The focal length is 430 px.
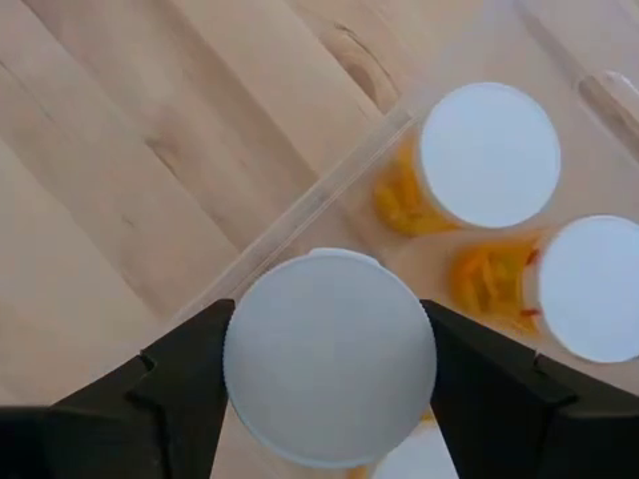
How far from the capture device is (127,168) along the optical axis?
0.593 feet

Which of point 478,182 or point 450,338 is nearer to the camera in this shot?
point 450,338

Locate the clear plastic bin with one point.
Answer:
(324, 200)

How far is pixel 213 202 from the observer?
185mm

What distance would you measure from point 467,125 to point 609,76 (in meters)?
0.14

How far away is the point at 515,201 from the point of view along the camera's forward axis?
13.1 centimetres

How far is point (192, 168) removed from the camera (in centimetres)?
18.5

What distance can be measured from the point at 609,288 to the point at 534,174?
1.55 inches

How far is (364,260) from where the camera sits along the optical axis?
0.10 m

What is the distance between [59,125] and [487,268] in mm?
187

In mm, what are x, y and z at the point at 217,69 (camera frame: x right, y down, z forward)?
(-46, -76, 190)

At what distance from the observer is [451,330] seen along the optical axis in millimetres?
89

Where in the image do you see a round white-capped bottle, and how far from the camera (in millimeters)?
(329, 358), 91 millimeters

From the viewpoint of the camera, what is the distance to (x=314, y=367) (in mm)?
91

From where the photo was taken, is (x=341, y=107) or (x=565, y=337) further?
(x=341, y=107)

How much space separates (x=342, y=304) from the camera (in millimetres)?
93

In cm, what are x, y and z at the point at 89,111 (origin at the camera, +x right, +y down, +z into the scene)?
(-10.0, -5.6, 18.0)

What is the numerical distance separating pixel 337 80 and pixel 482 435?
0.530 feet
